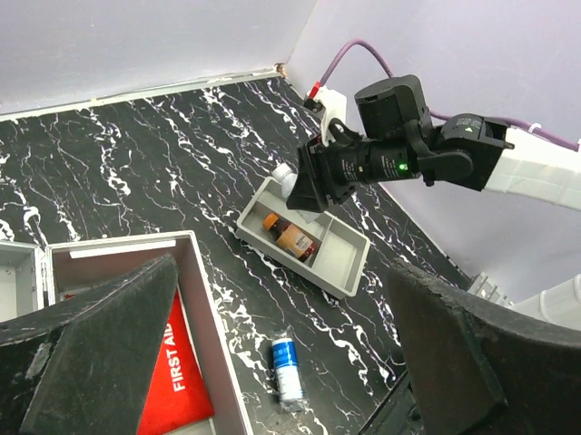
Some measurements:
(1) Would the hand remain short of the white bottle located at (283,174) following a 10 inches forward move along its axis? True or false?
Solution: true
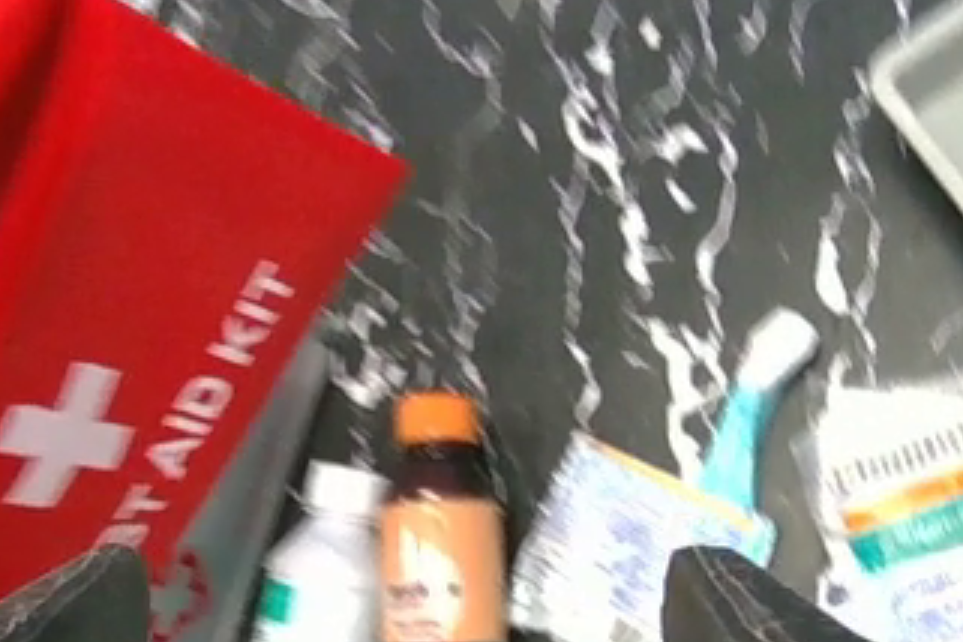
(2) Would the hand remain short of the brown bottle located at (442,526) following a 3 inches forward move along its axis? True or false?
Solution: true
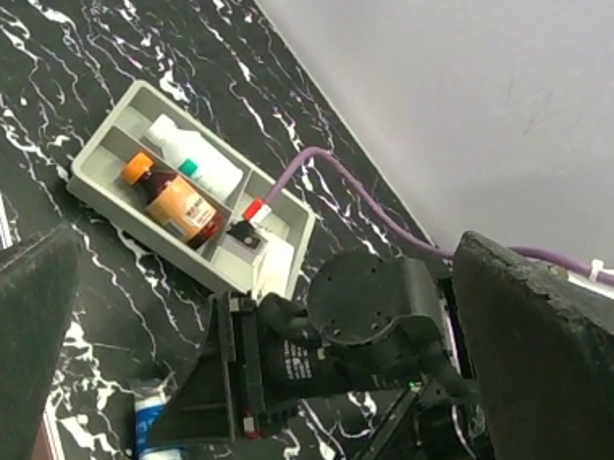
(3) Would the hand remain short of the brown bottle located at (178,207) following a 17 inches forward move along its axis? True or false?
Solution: false
